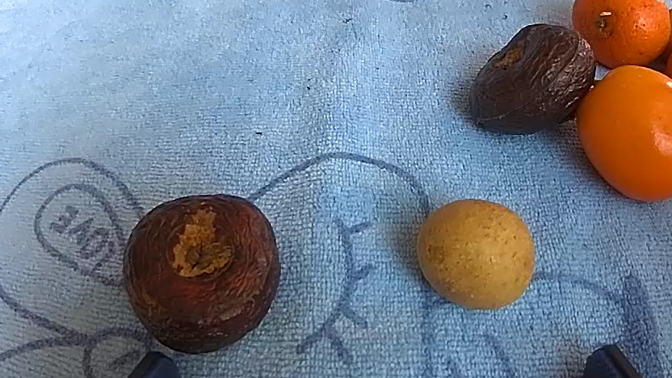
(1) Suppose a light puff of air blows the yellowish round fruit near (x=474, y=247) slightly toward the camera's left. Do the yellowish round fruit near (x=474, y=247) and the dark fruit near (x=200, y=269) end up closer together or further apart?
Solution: Closer together.
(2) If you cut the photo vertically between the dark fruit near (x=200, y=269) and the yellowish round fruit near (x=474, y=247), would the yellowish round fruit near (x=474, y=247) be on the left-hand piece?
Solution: No.
